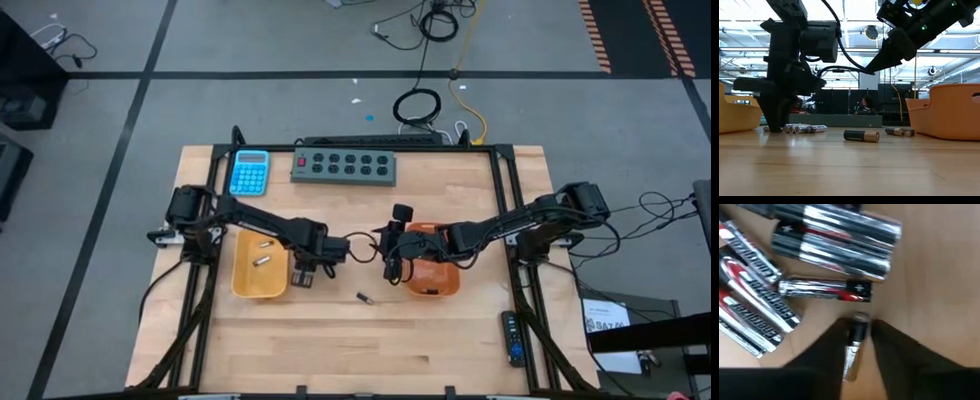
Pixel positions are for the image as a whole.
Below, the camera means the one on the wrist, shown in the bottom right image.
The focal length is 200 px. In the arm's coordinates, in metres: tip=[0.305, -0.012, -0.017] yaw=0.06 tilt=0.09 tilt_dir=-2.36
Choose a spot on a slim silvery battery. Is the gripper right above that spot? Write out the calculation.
Slim silvery battery: pixel (854, 344)
Spot straight below the gripper: (864, 327)
Error right in the picture ≈ -0.004 m
Error up in the picture ≈ -0.003 m
Picture right, in the arm's axes = (cos(yaw), sin(yaw)) = (cos(0.06), sin(0.06)) = (0.998, 0.060)
Picture up, in the arm's axes = (-sin(yaw), cos(yaw)) = (-0.060, 0.998)
Move = error right * picture right + error up * picture up = -0.004 * (0.998, 0.060) + (-0.003) * (-0.060, 0.998) = (-0.004, -0.003) m
Goal = tip + move = (0.305, -0.012) + (-0.004, -0.003) = (0.301, -0.015) m
Length of the move = sqrt((-0.004)^2 + (-0.003)^2) = 0.005 m
Lined up (within 0.02 m)? 0.005 < 0.02, so yes
